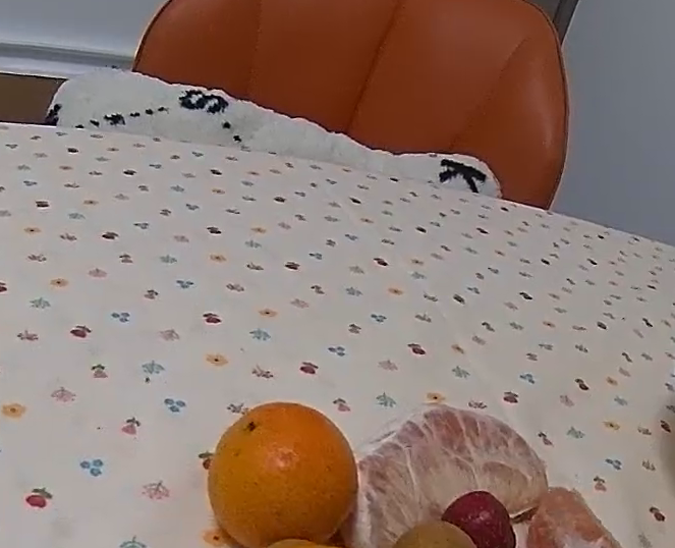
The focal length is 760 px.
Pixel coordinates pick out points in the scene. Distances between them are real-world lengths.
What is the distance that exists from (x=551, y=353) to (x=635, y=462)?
7.8 cm

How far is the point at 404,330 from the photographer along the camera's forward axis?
34.4cm

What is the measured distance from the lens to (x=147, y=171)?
0.441 m

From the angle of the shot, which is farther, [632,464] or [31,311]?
[632,464]

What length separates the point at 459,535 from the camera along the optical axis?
0.664 feet

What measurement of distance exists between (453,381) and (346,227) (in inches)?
5.74

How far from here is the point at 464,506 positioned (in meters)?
0.217

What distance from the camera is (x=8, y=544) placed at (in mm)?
179

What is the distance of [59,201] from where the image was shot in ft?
1.227

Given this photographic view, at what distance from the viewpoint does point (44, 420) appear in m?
0.227

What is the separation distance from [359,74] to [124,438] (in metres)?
0.709

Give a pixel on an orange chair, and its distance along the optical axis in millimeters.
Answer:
(367, 54), 868 millimeters

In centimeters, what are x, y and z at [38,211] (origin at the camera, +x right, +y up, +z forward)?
(-14.8, 3.6, 35.9)

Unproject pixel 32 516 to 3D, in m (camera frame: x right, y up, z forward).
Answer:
(-0.086, -0.064, 0.191)

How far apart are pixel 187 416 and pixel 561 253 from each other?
0.350 meters

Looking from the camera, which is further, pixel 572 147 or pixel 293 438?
pixel 572 147

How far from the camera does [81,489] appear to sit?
20.6cm

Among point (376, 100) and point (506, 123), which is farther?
point (376, 100)
